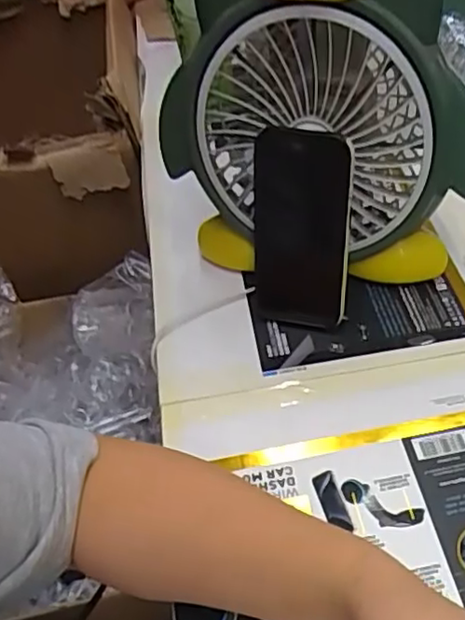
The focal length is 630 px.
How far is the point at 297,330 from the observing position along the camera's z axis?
55.0 centimetres

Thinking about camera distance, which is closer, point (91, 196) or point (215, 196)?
point (215, 196)

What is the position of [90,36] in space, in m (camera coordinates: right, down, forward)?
(-0.211, -0.421, 1.176)

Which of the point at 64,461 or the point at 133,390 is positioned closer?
the point at 64,461

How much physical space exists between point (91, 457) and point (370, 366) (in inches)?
9.04

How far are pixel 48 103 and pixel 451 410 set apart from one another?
0.956m

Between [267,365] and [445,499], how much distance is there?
18.7cm

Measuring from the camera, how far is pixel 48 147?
0.810 m

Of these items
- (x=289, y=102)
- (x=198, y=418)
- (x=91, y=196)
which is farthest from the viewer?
(x=91, y=196)

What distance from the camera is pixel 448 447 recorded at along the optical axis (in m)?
0.429

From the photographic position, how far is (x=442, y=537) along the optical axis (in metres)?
0.379

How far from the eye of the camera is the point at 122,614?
0.551m

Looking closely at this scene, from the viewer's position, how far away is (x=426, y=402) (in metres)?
0.463

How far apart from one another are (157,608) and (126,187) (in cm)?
48.8

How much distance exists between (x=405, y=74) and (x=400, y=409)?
0.240m

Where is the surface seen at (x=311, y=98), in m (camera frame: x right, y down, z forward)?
(0.073, -0.177, 0.588)

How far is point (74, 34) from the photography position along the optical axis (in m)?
1.174

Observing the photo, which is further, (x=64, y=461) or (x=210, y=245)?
(x=210, y=245)

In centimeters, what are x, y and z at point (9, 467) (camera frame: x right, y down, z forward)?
(-11.7, 8.7, 35.5)

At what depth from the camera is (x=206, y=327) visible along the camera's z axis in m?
0.560

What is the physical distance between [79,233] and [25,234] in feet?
0.193

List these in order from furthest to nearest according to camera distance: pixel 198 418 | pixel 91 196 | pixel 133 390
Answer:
pixel 91 196 → pixel 133 390 → pixel 198 418

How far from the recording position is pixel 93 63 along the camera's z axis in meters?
1.180
